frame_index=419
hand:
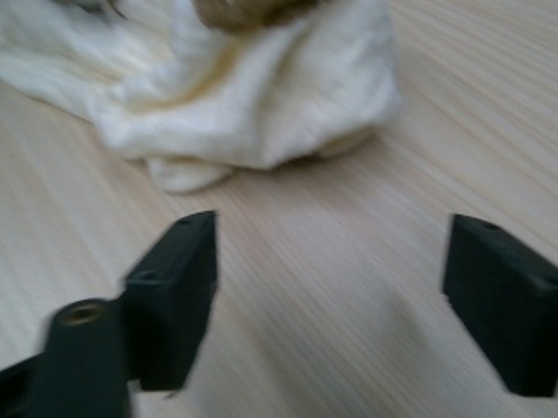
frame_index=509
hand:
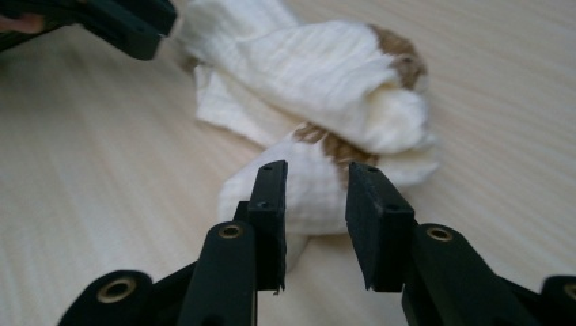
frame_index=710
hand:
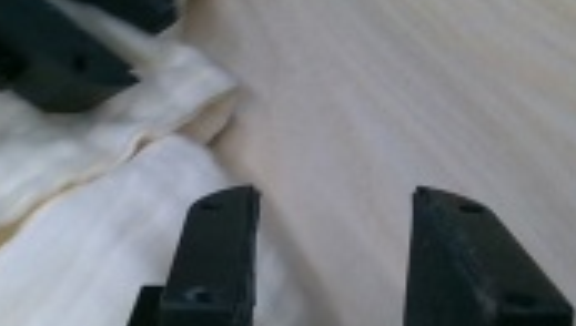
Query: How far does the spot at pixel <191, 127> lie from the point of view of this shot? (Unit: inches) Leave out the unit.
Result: 6.3
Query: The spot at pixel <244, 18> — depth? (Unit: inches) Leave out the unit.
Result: 7.0
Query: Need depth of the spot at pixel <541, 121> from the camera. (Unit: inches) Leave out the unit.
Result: 6.3
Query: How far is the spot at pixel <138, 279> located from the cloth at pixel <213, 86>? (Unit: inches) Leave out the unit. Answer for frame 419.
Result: 3.3
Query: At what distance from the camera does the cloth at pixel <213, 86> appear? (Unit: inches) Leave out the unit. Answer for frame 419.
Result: 5.1
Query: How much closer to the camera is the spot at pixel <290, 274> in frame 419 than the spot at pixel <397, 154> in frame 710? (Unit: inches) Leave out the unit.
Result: 1.2
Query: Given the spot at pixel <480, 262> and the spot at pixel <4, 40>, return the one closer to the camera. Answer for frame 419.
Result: spot at pixel <480, 262>
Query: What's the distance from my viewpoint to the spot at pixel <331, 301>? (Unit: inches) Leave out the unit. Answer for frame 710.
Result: 5.6
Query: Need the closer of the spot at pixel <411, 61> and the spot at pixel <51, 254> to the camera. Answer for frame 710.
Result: spot at pixel <51, 254>
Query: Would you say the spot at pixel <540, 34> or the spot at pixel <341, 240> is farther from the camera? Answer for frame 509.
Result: spot at pixel <540, 34>
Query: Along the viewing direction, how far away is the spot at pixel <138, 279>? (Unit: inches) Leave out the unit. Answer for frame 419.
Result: 2.6
